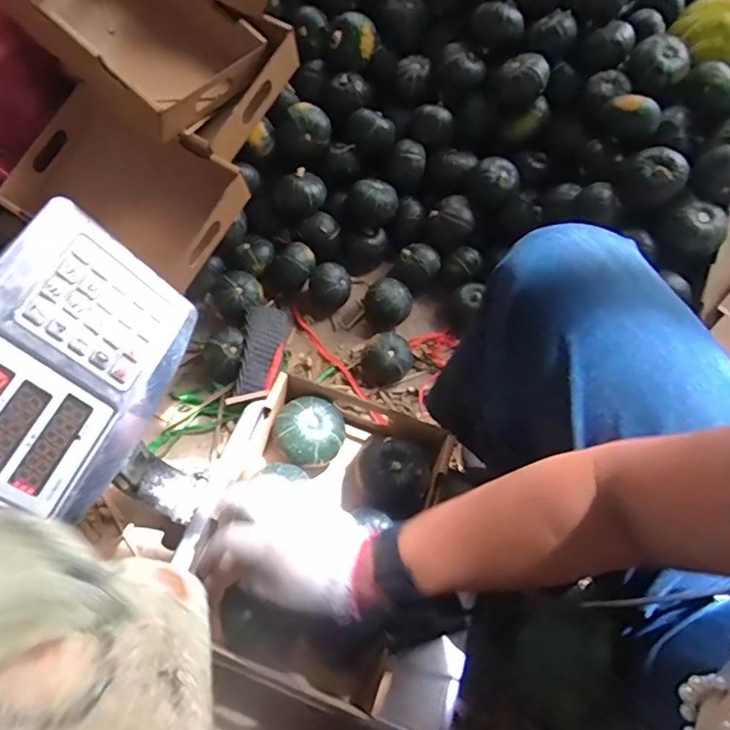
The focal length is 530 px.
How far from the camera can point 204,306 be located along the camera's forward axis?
2.705 ft

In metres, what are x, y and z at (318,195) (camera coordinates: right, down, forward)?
(-0.077, -0.266, 0.820)

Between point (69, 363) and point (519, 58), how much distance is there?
0.778 meters

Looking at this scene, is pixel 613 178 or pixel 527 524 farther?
pixel 613 178

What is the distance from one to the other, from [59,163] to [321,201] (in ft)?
1.328

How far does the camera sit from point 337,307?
2.780 feet

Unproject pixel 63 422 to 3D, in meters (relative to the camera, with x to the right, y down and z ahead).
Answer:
(-0.239, 0.045, 0.392)

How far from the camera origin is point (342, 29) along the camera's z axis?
83.8 cm

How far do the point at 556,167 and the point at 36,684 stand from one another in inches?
36.08

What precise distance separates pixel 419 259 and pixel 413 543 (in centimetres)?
54.8

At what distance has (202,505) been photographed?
2.092 ft

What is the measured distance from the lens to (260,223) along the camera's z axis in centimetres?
84.7

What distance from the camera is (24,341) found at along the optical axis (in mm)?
370

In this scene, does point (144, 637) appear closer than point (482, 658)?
Yes

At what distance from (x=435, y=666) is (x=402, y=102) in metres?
0.840

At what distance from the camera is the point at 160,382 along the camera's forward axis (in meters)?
0.453

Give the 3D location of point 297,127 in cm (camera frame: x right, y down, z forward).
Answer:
(-11.0, -37.5, 82.0)

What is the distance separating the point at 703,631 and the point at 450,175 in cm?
68.4

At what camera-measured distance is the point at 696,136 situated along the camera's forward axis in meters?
0.835

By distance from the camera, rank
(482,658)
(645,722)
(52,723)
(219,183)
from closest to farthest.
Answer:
(52,723) < (645,722) < (482,658) < (219,183)

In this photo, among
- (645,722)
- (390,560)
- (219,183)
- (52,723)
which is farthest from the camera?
(219,183)

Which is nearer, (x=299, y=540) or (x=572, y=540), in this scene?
(x=572, y=540)

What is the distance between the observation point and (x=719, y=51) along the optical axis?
2.802ft
